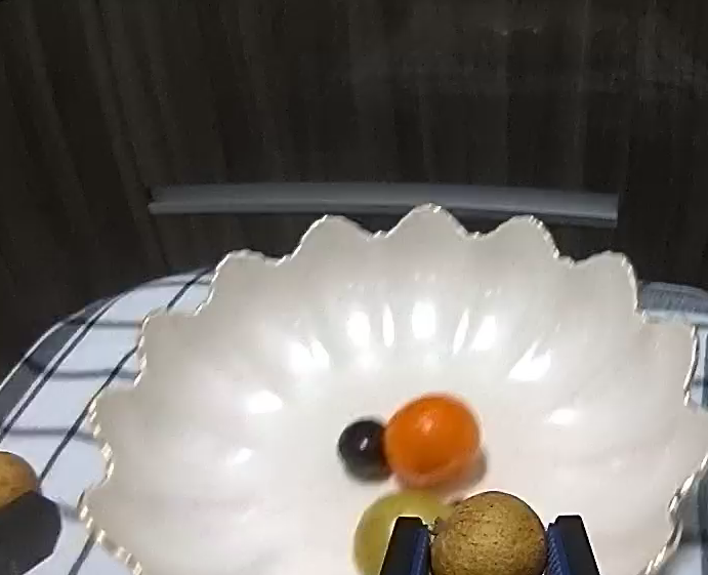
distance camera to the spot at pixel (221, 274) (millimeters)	364
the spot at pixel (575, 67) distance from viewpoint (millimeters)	544
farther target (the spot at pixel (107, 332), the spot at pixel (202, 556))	spot at pixel (107, 332)
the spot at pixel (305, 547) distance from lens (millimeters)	271
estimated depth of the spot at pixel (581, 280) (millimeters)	323
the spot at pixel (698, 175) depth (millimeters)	555
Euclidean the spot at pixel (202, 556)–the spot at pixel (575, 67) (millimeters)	512
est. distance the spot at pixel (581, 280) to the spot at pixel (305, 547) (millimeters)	197
